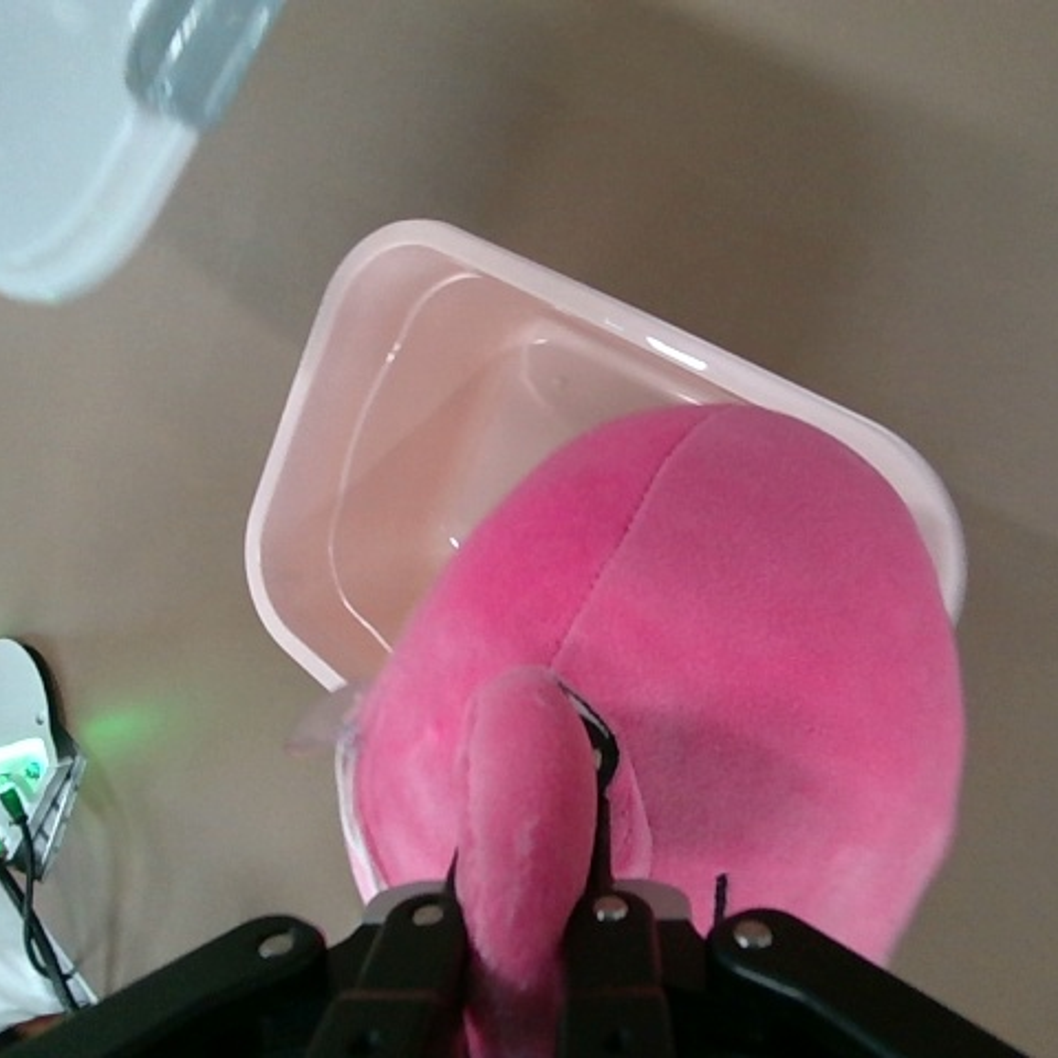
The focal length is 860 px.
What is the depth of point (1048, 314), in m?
0.402
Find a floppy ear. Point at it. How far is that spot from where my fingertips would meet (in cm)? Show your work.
Where the fingertips would meet: pixel (540, 843), depth ~ 16.4 cm
Floppy ear: pixel (525, 759), depth ~ 12.8 cm
Ahead = object depth - fingertip depth = 12.8 - 16.4 = -3.6 cm
Right of the fingertips ~ 0.0 cm
Down from the fingertips ~ -2.6 cm
Straight-line distance = sqrt(ahead**2 + right**2 + down**2) = sqrt((-3.6)**2 + 0.0**2 + (-2.6)**2) = 4.4 cm
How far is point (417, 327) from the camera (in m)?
0.471
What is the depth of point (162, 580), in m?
0.738
